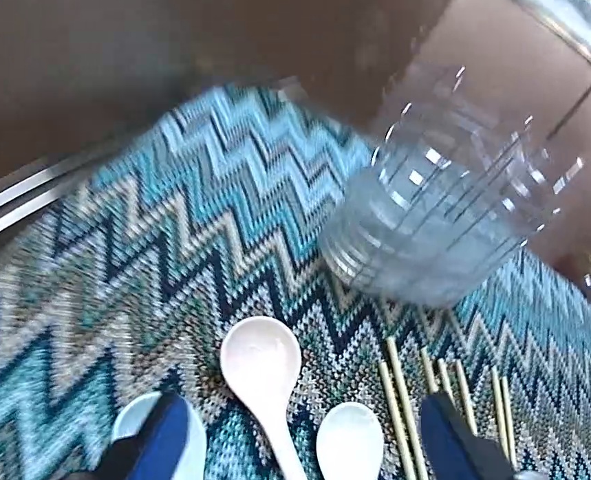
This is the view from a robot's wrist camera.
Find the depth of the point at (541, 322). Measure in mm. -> Its depth is about 409 millimetres.
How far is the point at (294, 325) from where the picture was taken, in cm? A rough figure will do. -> The depth is 28 centimetres.
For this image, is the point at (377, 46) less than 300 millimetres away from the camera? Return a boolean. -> False
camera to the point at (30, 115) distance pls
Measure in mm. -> I'd say 279 millimetres.
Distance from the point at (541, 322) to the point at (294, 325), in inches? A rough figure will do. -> They're about 12 inches apart.
